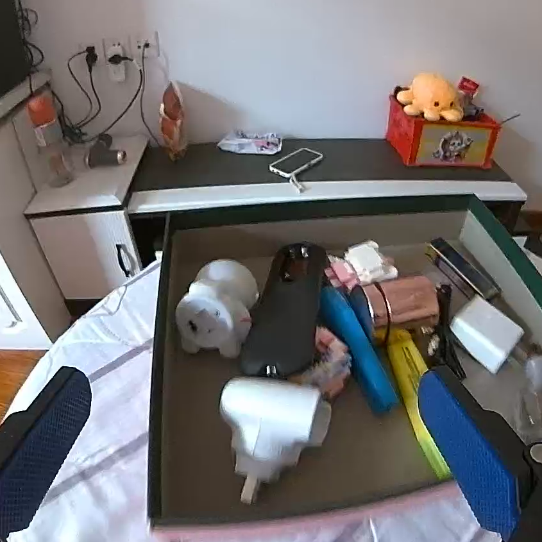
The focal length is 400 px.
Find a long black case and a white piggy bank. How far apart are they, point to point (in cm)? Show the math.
Long black case: pixel (283, 312), depth ≈ 25.8 cm
White piggy bank: pixel (211, 308), depth ≈ 24.4 cm
Difference across the image ≈ 4.6 cm
Depth difference = 25.8 - 24.4 = 1.4 cm
Straight-line distance = sqrt(difference across the image^2 + depth difference^2) = sqrt(4.6^2 + 1.4^2) = 4.8 cm
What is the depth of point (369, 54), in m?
1.076
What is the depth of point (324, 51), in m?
1.072
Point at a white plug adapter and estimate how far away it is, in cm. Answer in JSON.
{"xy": [274, 426], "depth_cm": 18.7}
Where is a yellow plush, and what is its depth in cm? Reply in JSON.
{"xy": [430, 96], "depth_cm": 98.1}
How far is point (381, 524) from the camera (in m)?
0.177
